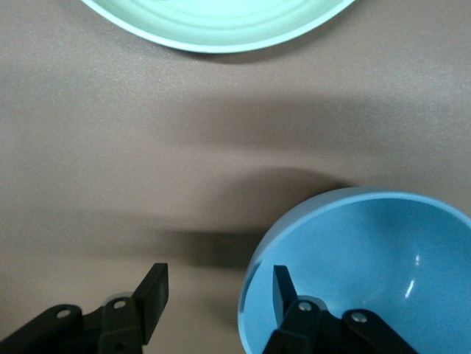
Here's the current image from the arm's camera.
Teleop check: in the wrist view, should I jog up or down to line up with the blue bowl @ [385, 252], and how far? (Unit: mm) Format: JSON Use signs: + is down.
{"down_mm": -11}
Which way, and how far, should the hand shift sideways to be centered on the blue bowl @ [385, 252]? (Unit: mm) Format: JSON Positive means right.
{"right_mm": 110}
Vertical offset of the plate @ [203, 26] w.r.t. gripper axis, gripper frame. (Unit: mm) Format: JSON Count down as positive.
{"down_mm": -145}
